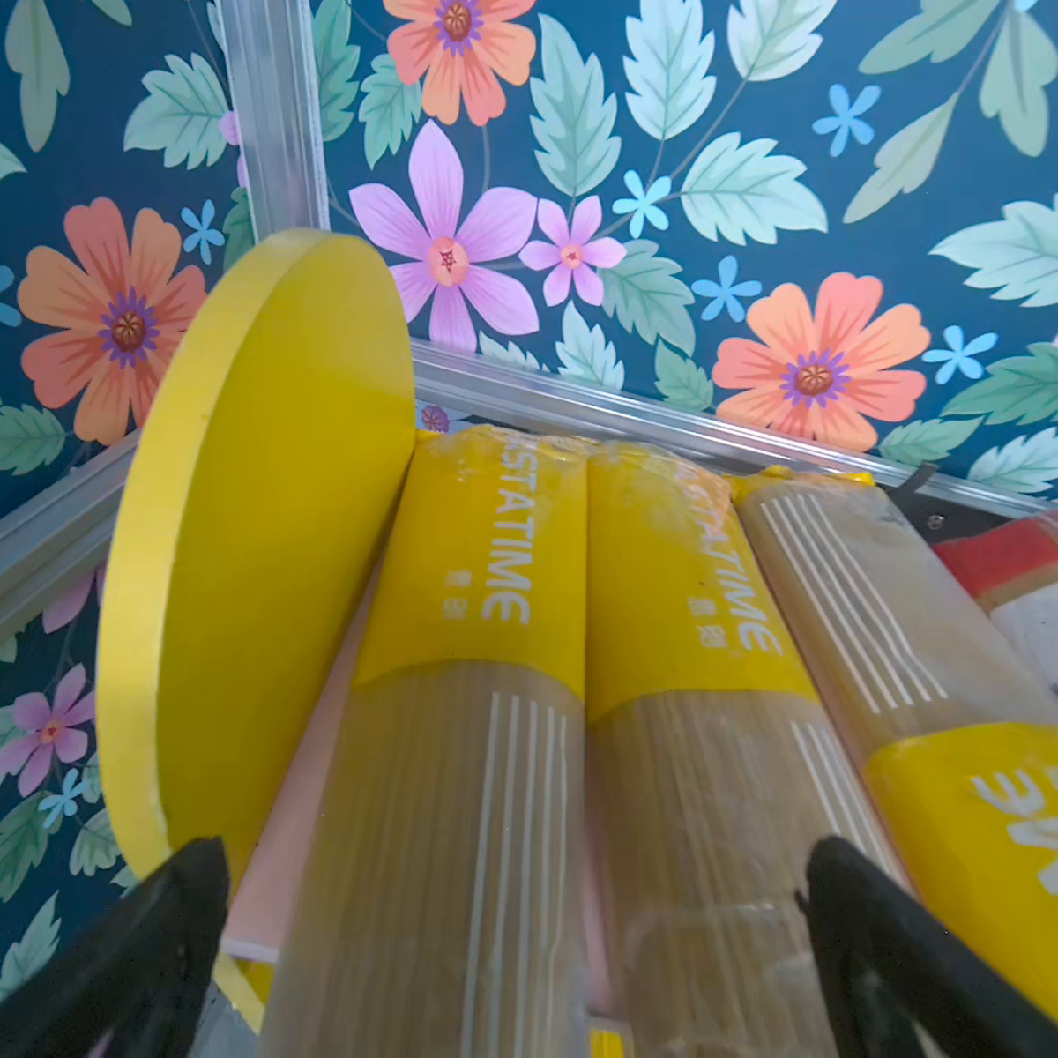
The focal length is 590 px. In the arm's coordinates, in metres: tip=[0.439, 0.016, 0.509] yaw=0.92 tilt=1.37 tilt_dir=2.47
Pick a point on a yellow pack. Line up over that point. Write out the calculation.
Yellow pack: pixel (480, 578)
Where the gripper would land: (486, 995)
Offset right in the picture ≈ -0.007 m
Offset up in the picture ≈ 0.109 m
Picture right, in the arm's axes = (cos(yaw), sin(yaw)) = (cos(0.92), sin(0.92)) = (0.606, 0.796)
Picture up, in the arm's axes = (-sin(yaw), cos(yaw)) = (-0.796, 0.606)
Move = offset right × picture right + offset up × picture up = -0.007 × (0.606, 0.796) + 0.109 × (-0.796, 0.606) = (-0.091, 0.060) m
Goal = tip + move = (0.439, 0.016) + (-0.091, 0.060) = (0.348, 0.076) m
Distance to move = √((-0.091)² + 0.060²) = 0.109 m
Lined up before moving (within 0.02 m)? 0.109 ≥ 0.02, so no
